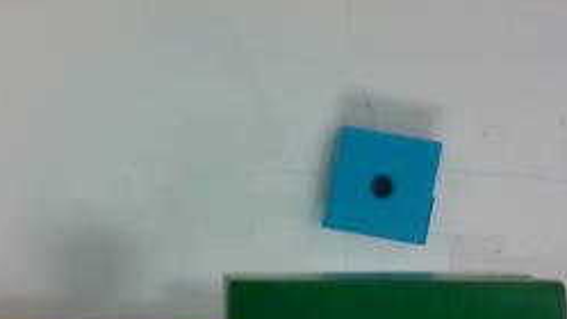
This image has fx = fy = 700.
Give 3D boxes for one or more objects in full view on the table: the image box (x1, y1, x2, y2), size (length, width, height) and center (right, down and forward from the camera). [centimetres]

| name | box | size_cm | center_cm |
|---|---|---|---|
| blue square block | [323, 125, 442, 244] | [7.0, 7.0, 2.5] | [6.6, 1.9, 49.4] |

